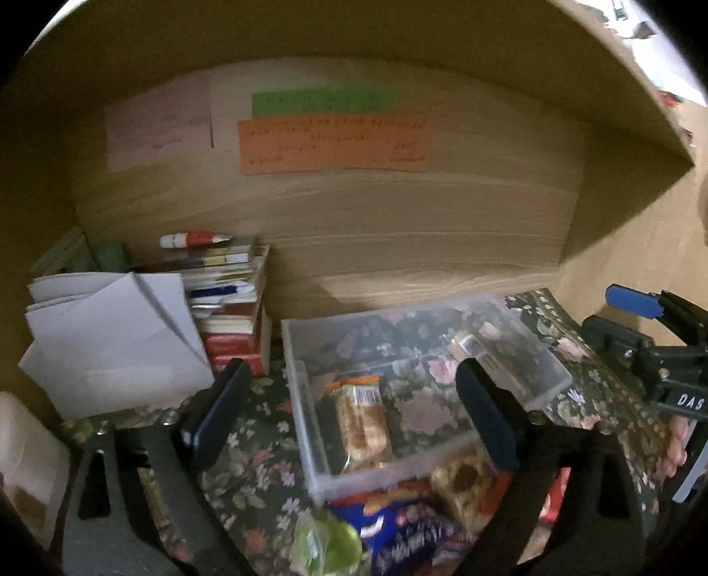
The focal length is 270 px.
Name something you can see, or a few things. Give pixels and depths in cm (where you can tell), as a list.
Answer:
- clear plastic bin (310,443)
- cracker pack (361,426): 21.4 cm
- flowered cloth (248,461): 19.5 cm

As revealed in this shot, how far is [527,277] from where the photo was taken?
0.417 metres

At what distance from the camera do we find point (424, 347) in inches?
13.16

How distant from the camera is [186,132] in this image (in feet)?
0.688

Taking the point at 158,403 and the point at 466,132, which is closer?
the point at 158,403

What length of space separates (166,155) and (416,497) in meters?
0.388

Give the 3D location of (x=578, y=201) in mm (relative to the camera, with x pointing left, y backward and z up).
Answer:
(-391, -339, 150)

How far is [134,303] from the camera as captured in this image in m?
0.167

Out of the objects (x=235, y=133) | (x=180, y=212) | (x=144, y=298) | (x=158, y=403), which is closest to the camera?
(x=144, y=298)

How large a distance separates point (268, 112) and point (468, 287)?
36.5 cm

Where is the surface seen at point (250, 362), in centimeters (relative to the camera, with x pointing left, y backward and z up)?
(10.9, -26.2, -7.8)

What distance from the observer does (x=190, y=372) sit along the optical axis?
0.228 meters

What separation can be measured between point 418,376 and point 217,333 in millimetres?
222

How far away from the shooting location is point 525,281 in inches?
16.56

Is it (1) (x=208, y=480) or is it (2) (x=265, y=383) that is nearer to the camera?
(1) (x=208, y=480)

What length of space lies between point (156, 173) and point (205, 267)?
0.130 m

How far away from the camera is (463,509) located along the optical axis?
14.2 cm

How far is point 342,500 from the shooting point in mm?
164
